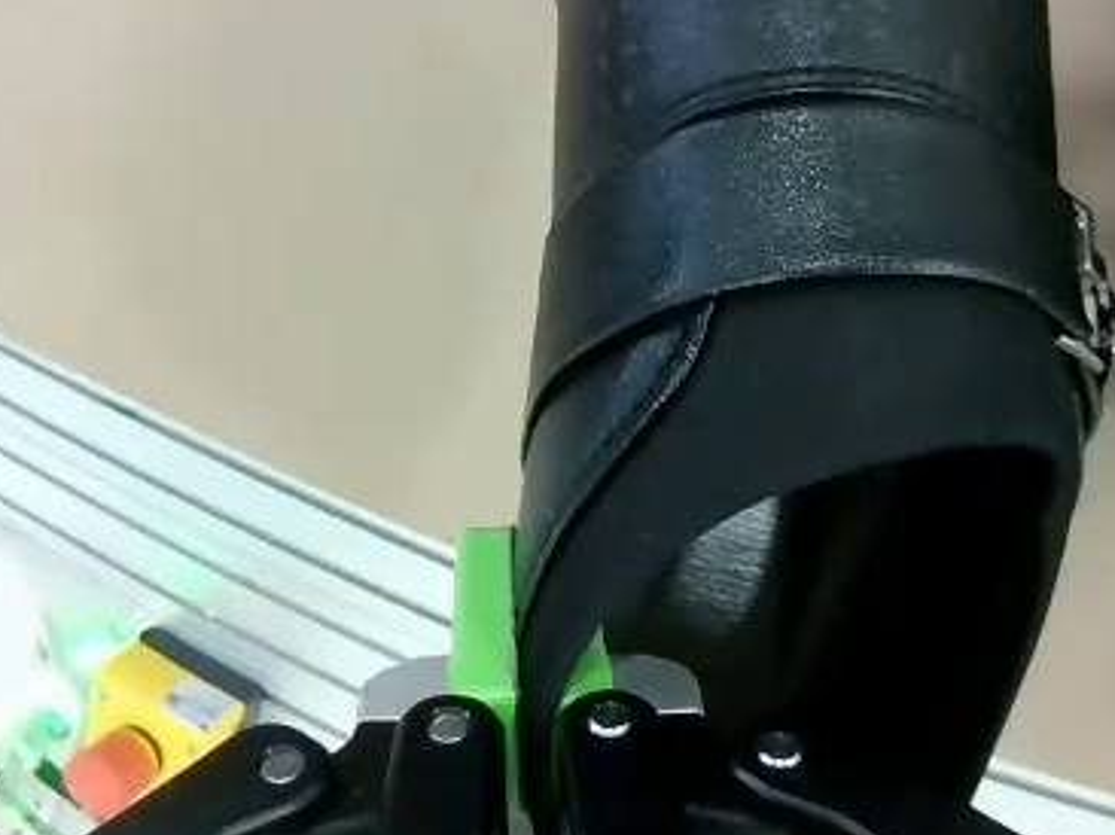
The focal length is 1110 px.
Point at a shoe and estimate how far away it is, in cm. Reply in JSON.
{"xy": [824, 324], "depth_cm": 10.6}
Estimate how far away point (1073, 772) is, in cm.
29.4
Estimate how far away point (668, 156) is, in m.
0.120
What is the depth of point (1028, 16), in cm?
13.2
